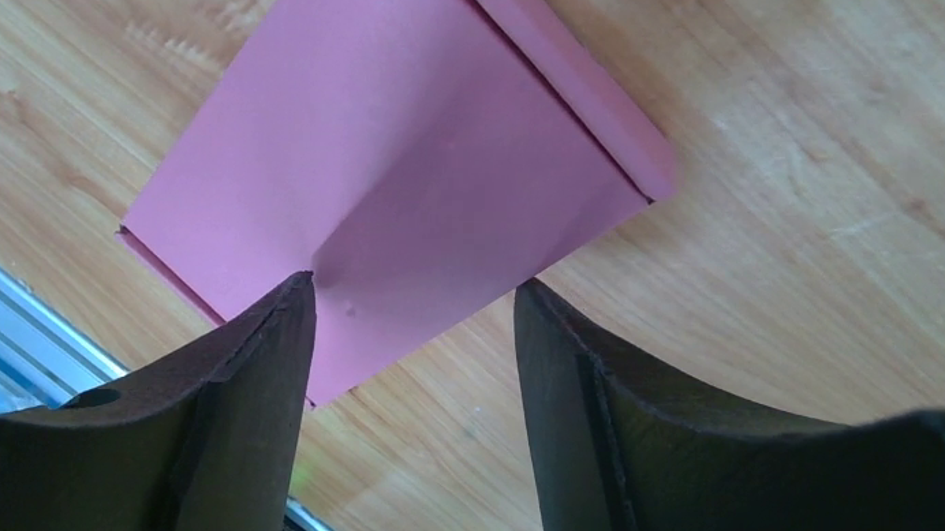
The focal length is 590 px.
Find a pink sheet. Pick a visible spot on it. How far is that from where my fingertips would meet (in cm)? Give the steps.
Where the fingertips would meet: at (413, 286), depth ≈ 14.9 cm
Pink sheet: at (403, 157), depth ≈ 13.3 cm
Forward = object depth - fingertip depth = 13.3 - 14.9 = -1.6 cm
Right of the fingertips ≈ -0.2 cm
Down from the fingertips ≈ -3.1 cm
Distance = √(forward² + right² + down²) = √((-1.6)² + (-0.2)² + (-3.1)²) = 3.5 cm
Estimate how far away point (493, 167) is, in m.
0.128
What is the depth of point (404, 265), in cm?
14.6
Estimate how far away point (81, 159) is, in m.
0.198
